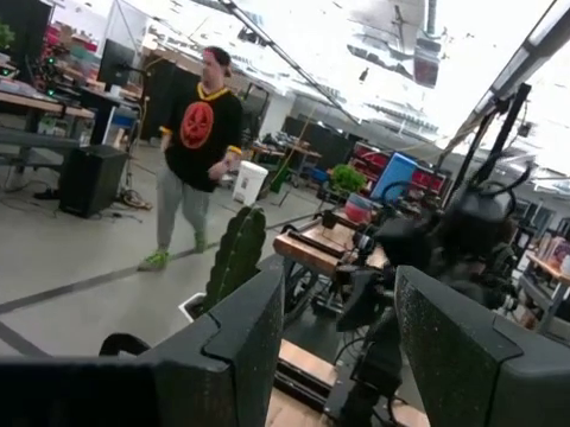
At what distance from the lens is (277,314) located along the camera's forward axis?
89 mm

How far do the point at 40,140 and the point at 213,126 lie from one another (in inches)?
81.82

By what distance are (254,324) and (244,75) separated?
6.334 metres

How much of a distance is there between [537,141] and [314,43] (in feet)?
11.206

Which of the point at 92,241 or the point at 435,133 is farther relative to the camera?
the point at 435,133

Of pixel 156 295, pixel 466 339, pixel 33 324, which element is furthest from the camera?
pixel 156 295

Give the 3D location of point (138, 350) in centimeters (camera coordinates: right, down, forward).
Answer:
(-26.1, 24.6, 70.1)

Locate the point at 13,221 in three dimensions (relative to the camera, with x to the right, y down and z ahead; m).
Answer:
(-2.105, 0.061, 3.107)

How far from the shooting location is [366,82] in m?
5.606

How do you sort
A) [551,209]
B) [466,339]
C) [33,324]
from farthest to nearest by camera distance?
[551,209]
[33,324]
[466,339]

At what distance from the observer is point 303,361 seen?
89.7 cm

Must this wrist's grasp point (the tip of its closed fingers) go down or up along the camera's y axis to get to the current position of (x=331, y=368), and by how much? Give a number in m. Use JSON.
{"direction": "down", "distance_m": 0.348}

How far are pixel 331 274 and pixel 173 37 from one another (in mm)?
5250

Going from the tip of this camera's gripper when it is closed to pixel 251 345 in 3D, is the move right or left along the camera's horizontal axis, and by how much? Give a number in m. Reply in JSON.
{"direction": "left", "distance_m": 0.023}

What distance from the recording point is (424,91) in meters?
5.355

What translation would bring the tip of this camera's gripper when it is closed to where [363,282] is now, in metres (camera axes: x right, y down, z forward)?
(0.077, 0.063, 0.345)

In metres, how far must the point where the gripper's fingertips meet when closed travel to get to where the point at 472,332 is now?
0.046

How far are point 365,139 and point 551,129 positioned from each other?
2454mm

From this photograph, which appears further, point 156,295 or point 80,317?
point 156,295

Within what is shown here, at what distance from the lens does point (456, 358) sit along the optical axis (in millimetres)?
69

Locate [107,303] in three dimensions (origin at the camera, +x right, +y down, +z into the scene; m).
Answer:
(-1.112, 0.565, 2.479)

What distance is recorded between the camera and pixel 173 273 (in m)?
3.187

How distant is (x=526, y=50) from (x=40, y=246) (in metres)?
3.823

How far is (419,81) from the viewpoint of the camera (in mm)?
5403

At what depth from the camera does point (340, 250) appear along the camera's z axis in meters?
2.097

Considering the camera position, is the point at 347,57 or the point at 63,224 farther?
the point at 347,57

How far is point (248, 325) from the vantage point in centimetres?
6.9
